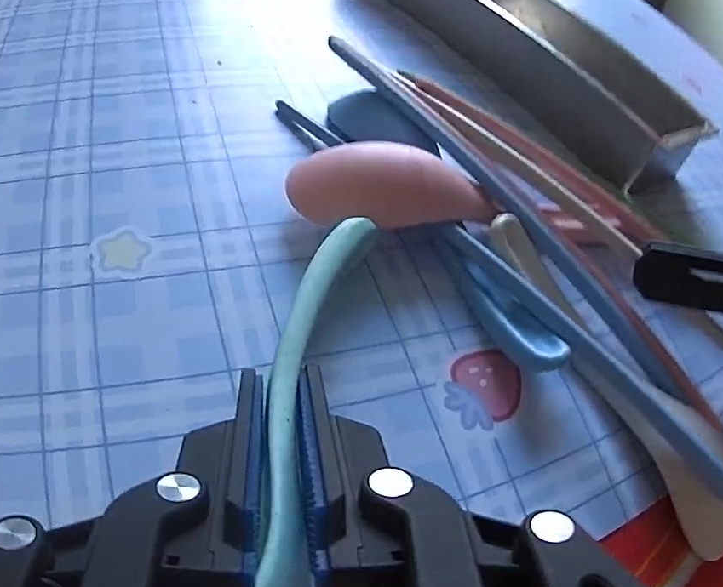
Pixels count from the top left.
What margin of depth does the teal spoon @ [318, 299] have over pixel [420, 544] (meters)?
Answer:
0.064
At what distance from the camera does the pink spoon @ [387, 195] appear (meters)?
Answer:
0.166
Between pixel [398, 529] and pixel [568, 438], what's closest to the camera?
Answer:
pixel [398, 529]
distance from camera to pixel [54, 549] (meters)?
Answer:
0.065
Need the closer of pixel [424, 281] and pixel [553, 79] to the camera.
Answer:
pixel [424, 281]
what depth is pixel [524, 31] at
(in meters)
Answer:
0.243
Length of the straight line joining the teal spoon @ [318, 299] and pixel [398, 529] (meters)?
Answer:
0.069
